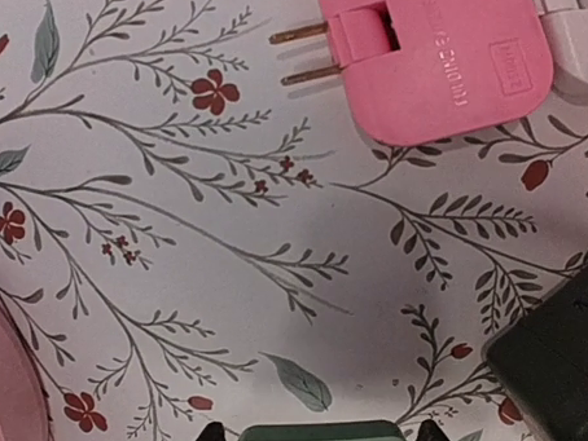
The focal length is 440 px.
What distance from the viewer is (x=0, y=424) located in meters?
0.114

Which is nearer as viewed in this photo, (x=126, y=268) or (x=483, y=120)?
(x=483, y=120)

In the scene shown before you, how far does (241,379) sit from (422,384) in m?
0.058

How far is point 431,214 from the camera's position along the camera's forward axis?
4.96 inches

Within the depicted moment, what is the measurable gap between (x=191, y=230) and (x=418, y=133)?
0.072 m

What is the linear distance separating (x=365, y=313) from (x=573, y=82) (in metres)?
0.095

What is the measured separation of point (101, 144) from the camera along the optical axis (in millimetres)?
132

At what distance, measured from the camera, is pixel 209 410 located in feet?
0.450

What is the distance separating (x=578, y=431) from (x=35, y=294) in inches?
6.61

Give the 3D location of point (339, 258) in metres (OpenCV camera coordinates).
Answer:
(0.013, 0.011, 0.129)

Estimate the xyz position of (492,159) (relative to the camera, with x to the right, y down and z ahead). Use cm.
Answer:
(6.0, -1.8, 12.3)

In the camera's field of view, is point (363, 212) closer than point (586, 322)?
No

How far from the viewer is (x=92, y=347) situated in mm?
138

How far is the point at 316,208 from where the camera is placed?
128 millimetres

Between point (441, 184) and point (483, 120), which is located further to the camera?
point (441, 184)

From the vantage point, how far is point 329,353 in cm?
13.2

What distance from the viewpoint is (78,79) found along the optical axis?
13.1 cm

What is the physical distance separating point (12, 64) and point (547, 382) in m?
0.195

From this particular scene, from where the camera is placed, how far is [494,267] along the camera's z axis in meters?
0.126

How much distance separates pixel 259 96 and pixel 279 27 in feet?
0.073

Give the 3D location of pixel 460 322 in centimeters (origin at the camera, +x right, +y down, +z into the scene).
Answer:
(5.1, 3.2, 12.8)
